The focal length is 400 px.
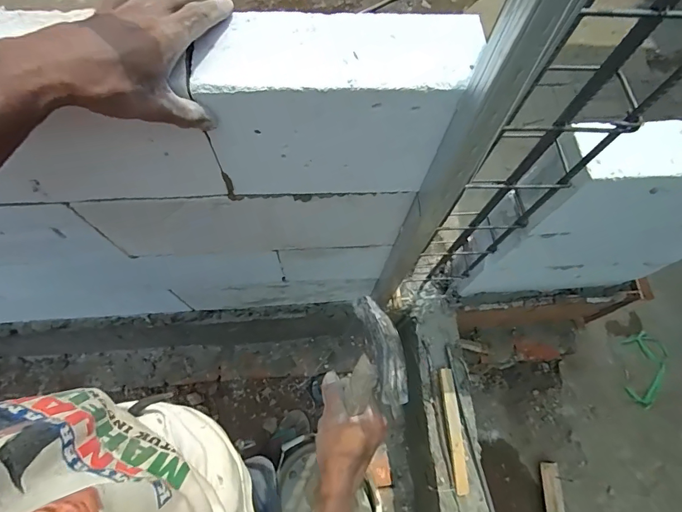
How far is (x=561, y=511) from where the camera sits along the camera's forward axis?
133.8 cm

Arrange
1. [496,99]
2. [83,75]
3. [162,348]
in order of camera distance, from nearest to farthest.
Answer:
[83,75]
[496,99]
[162,348]

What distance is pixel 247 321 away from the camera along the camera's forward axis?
45.76 inches

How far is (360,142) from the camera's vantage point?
45.5 cm

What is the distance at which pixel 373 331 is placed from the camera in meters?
0.458

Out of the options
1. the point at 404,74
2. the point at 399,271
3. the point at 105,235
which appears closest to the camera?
the point at 404,74

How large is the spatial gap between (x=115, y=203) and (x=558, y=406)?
1612 millimetres

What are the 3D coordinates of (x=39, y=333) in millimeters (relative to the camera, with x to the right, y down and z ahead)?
(-821, 209, 1112)

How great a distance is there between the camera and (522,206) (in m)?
0.766

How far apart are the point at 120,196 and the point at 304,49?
31.7cm

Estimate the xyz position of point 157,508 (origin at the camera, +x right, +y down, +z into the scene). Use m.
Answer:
(-0.154, 0.212, 0.345)

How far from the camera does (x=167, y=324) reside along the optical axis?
1.112 meters

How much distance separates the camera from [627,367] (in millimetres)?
1568

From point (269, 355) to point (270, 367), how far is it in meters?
0.041

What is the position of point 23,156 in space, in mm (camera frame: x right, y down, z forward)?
(-351, -111, 447)

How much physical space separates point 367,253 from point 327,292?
0.929 ft

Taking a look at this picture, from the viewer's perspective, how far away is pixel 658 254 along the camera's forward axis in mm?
948

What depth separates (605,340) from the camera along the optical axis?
163.3 centimetres

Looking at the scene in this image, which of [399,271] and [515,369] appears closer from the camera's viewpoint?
[399,271]

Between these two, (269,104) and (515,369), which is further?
(515,369)

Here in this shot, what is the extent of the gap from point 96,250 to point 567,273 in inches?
41.56

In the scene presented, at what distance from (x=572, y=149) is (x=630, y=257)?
1.601 feet

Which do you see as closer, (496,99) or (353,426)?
(496,99)
